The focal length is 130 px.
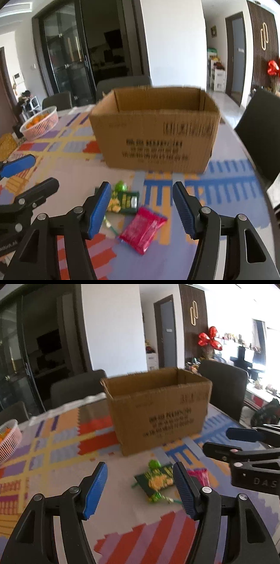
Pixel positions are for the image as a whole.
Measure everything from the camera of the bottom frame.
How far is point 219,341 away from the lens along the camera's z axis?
216.1cm

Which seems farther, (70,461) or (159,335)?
(159,335)

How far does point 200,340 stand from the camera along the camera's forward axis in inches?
79.34

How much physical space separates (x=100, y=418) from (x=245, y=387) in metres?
0.77

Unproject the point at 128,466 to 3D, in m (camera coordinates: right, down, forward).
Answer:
(-0.026, 0.094, 0.280)

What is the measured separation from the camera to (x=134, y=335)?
116.8 cm

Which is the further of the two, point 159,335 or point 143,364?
point 159,335

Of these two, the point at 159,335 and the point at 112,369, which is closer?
the point at 112,369

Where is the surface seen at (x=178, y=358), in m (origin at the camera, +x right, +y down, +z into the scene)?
(0.799, -1.386, 2.451)

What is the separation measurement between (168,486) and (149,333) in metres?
4.02

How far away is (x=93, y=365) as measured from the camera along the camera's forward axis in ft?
3.94

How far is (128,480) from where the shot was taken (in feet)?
0.83

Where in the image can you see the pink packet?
(199, 476)

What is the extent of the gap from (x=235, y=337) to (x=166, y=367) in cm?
220.5

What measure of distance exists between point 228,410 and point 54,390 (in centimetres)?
105.3

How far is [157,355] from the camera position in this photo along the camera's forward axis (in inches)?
129.15

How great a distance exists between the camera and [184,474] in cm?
8.6

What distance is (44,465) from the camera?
0.957 ft
